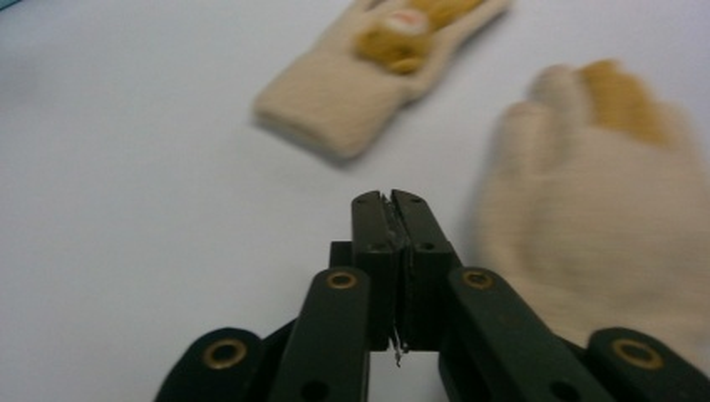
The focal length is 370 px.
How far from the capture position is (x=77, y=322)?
0.519 ft

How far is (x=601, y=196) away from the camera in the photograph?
138mm

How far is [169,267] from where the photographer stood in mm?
169

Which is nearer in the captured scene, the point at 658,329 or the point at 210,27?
the point at 658,329

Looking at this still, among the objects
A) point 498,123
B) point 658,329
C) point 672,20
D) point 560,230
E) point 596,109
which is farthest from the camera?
point 672,20

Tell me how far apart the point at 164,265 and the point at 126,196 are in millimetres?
51

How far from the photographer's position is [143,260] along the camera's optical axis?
0.563 ft

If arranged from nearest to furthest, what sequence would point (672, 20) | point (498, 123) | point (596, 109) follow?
point (596, 109) → point (498, 123) → point (672, 20)

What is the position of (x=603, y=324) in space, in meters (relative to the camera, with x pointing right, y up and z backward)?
(0.070, -0.035, -0.102)

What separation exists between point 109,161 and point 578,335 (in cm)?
23.6

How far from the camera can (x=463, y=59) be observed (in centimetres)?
23.0

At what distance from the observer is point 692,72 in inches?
8.34

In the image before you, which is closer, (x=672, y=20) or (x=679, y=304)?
(x=679, y=304)

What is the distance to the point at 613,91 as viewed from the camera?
17.8 cm

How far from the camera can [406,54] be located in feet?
0.672

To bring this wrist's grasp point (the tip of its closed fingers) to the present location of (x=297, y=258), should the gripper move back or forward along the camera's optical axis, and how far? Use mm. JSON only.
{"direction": "forward", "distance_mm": 54}

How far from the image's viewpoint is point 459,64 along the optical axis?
228mm

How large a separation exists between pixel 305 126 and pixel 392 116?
0.053m

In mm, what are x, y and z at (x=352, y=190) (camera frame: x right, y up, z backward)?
(-1, 5, -184)

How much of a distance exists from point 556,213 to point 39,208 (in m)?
0.251

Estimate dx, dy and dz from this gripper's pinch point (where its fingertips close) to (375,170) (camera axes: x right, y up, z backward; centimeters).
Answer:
(0.2, 2.2, -7.7)

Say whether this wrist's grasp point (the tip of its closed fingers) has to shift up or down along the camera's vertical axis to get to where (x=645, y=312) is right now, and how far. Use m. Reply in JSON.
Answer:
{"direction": "down", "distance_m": 0.025}

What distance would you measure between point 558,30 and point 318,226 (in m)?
0.208

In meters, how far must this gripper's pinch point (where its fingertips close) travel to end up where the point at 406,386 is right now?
0.069

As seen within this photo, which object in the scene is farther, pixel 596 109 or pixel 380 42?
pixel 380 42

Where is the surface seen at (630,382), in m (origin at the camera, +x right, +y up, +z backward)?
(0.038, -0.025, -0.050)

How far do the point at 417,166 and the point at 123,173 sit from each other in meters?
0.162
